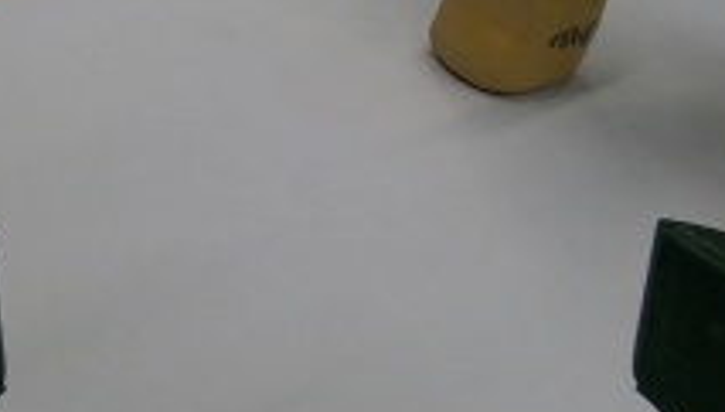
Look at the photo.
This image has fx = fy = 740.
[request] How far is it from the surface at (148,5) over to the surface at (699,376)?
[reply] They're about 376 mm apart.
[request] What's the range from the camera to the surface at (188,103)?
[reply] The camera is 342 mm from the surface at (188,103).
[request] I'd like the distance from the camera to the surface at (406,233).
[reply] The camera is 303 mm from the surface at (406,233).
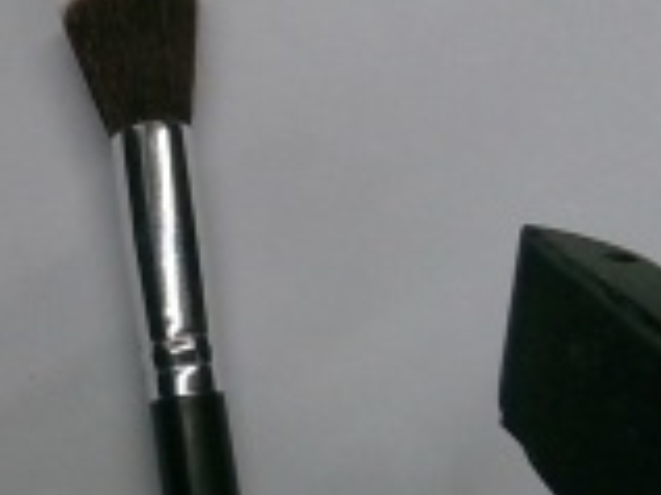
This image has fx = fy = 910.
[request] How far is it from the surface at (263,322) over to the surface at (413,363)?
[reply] They're about 25 mm apart.
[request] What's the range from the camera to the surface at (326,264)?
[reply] The camera is 160 mm from the surface at (326,264).
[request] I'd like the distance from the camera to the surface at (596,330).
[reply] The camera is 92 mm from the surface at (596,330).
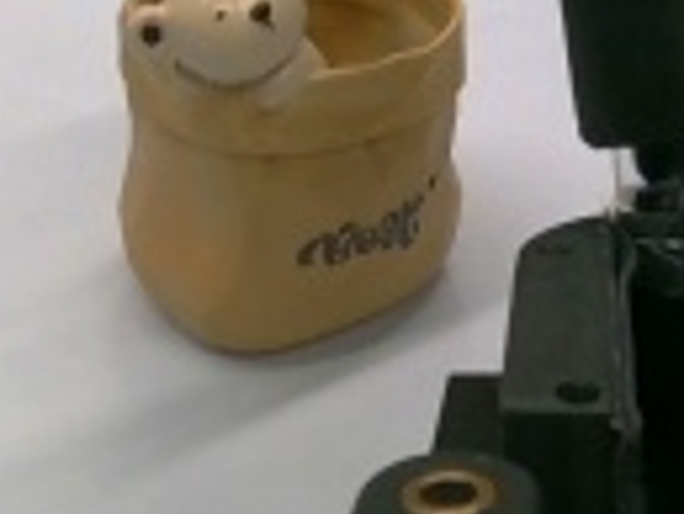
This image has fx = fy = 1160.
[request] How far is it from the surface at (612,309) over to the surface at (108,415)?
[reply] They're about 213 mm apart.
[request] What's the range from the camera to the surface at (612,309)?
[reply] The camera is 81 mm from the surface at (612,309).
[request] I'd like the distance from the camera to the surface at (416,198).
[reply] The camera is 280 mm from the surface at (416,198).
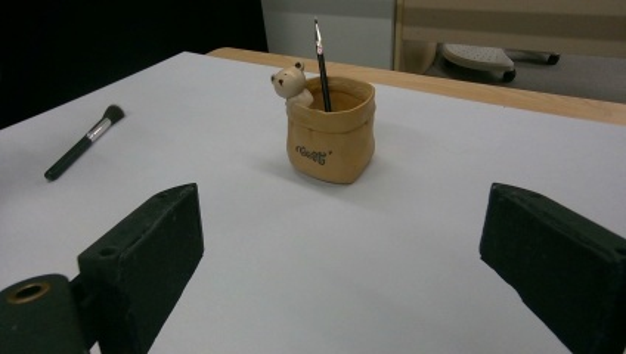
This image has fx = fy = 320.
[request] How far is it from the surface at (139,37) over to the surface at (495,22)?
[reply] They're about 1411 mm apart.
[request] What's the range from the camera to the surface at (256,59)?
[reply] The camera is 648 mm from the surface at (256,59).
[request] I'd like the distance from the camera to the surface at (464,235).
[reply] The camera is 240 mm from the surface at (464,235).
